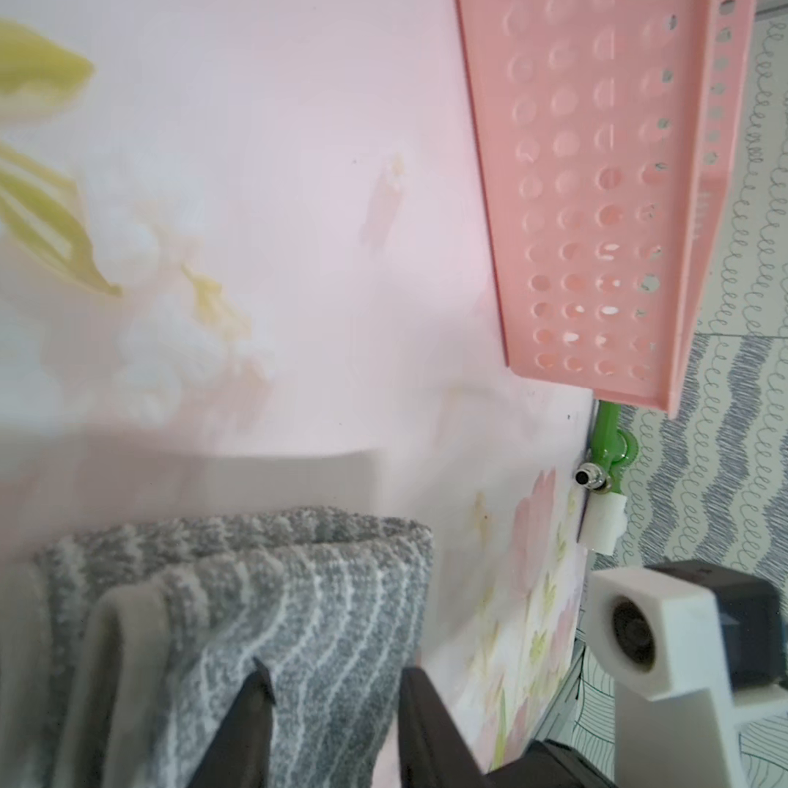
Should you shift left or right to be lined up with the cloth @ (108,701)?
Answer:
left
To line the tool tip up with the pink perforated basket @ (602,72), do you move up or down in the image?
Answer:
up
How much approach distance remains between the fingertips and the pink perforated basket?
Answer:
14.9cm
what's the side-to-side gap from the fingers to the pink perforated basket
Answer:
9.6cm right
Camera-to-cloth range?
Answer:
9.5cm
